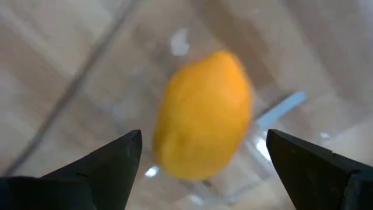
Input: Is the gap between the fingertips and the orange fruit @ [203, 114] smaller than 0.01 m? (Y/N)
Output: N.
